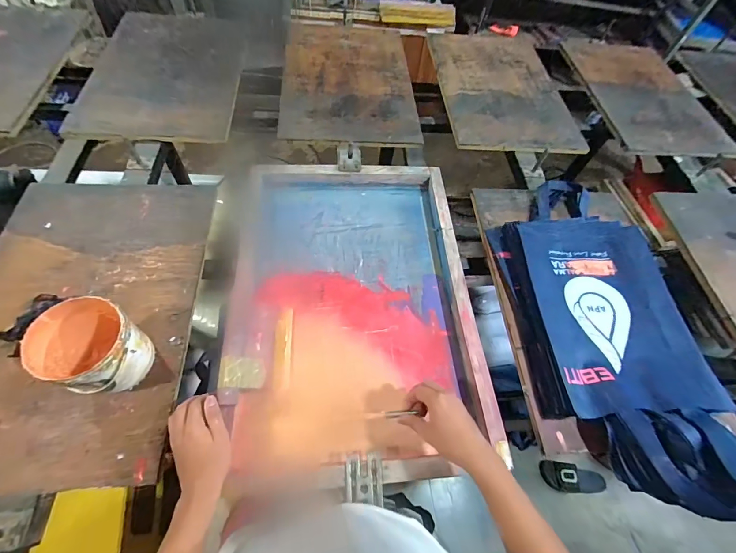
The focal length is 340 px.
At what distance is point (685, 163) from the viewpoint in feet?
3.392

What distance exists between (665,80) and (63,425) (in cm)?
201.0

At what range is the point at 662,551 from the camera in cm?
132.9

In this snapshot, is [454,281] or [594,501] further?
[594,501]

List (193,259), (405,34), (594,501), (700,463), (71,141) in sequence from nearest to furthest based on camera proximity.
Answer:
1. (700,463)
2. (193,259)
3. (71,141)
4. (594,501)
5. (405,34)

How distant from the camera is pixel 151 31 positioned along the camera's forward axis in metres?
1.100

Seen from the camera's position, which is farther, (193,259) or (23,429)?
(193,259)

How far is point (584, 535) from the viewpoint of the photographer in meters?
1.304

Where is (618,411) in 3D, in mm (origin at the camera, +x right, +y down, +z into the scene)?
(417, 225, 567)

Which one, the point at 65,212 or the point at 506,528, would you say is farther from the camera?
the point at 65,212

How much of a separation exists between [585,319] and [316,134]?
31.40 inches

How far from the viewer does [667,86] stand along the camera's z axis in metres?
1.264

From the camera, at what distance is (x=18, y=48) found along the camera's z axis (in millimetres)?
1155

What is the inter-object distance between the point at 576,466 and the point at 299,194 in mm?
1507

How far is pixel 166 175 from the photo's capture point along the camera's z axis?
5.621 feet

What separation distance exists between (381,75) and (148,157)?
75.5cm

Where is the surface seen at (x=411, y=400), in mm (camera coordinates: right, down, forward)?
(65, 186, 511)

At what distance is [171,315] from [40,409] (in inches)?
9.09

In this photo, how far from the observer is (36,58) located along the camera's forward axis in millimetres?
1208

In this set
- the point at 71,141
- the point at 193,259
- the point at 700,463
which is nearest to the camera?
the point at 700,463

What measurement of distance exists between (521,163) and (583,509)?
4.456 ft

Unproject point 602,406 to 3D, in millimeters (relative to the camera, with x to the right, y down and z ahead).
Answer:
(398, 220, 577)

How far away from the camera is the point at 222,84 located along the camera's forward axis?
40.30 inches
